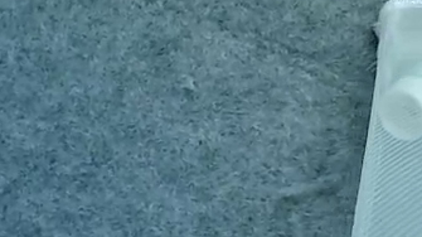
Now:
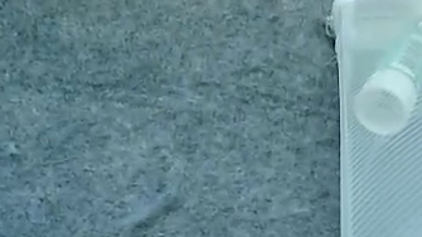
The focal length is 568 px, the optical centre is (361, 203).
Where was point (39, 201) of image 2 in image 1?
[205, 140]
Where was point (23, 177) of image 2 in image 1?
[197, 111]
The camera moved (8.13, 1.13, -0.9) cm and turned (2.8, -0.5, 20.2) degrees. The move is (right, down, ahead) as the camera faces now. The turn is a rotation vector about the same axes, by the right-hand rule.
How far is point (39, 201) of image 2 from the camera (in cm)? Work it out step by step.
Same point in image 1: (205, 140)
Lens distortion: small
With the camera's turn undone = (205, 140) rotated by (-2.8, 0.5, -20.2) degrees = (203, 224)
Shift in x = 203 - 39 = 164 px
Pixels from centre = 203 - 361 = -158 px
Depth = (focal length * move right - pixels from centre * move ahead) / shift = (568 * 8.13 - (-158) * (-0.9)) / 164 = (4617.84 - 142.2) / 164 = 4475.64 / 164 = 27.3 cm
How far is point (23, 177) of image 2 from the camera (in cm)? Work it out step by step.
Same point in image 1: (197, 111)
Lens distortion: small
With the camera's turn undone = (197, 111) rotated by (-2.8, 0.5, -20.2) degrees = (186, 200)
Shift in x = 186 - 23 = 163 px
Pixels from centre = 186 - 361 = -175 px
Depth = (focal length * move right - pixels from centre * move ahead) / shift = (568 * 8.13 - (-175) * (-0.9)) / 163 = (4617.84 - 157.5) / 163 = 4460.34 / 163 = 27.4 cm
